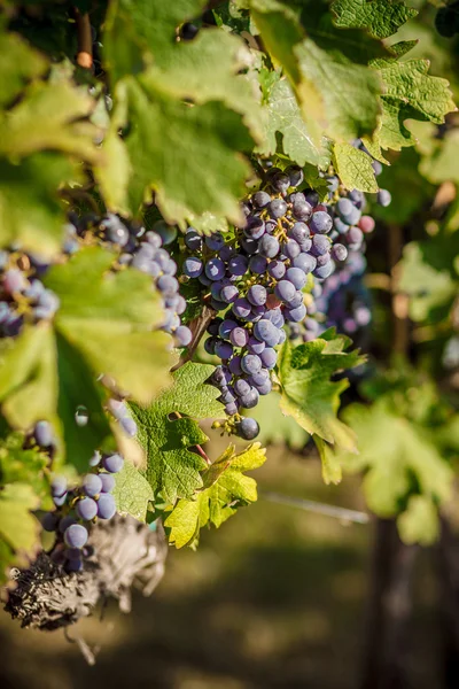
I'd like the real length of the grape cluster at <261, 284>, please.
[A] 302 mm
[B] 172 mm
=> B
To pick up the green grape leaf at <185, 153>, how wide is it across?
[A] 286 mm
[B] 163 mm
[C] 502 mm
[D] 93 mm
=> D
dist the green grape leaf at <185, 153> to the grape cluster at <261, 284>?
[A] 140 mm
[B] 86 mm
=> A
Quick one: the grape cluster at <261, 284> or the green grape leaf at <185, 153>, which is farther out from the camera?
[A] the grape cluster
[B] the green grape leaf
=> A
